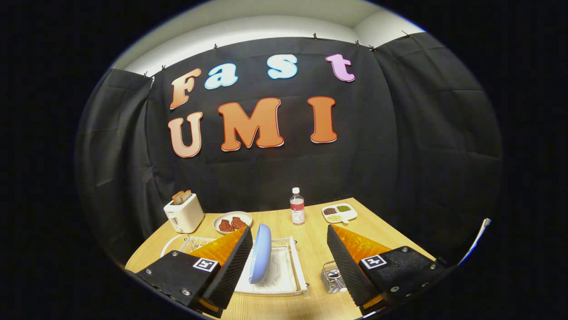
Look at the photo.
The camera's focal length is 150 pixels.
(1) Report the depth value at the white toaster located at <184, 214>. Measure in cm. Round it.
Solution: 48 cm
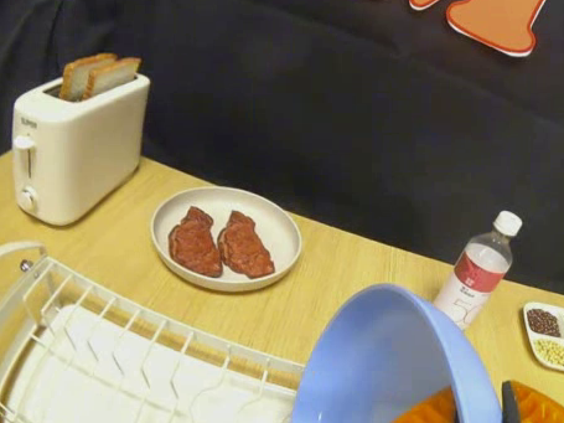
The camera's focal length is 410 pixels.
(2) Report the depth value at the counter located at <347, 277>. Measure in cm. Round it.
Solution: 51 cm
